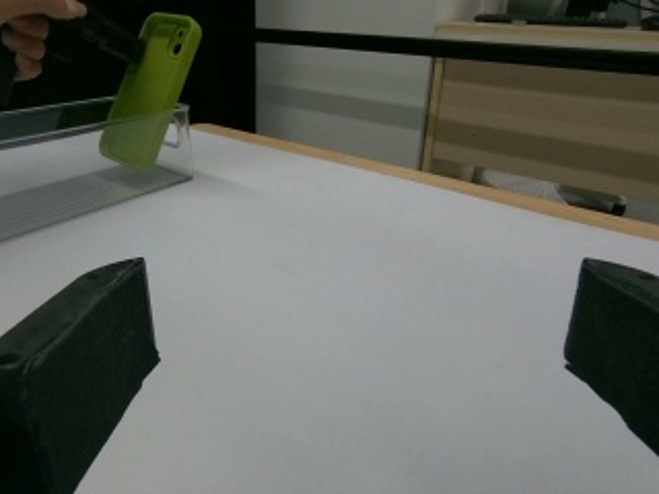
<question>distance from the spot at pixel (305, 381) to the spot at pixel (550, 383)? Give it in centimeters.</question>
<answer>12.1</answer>
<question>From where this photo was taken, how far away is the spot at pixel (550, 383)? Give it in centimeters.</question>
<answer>22.3</answer>
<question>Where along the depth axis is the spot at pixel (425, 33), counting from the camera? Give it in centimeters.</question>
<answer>138.6</answer>
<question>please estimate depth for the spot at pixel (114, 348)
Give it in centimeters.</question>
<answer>7.7</answer>
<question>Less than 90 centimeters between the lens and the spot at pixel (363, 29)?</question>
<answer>no</answer>
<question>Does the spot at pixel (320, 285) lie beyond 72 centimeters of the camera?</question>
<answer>no</answer>
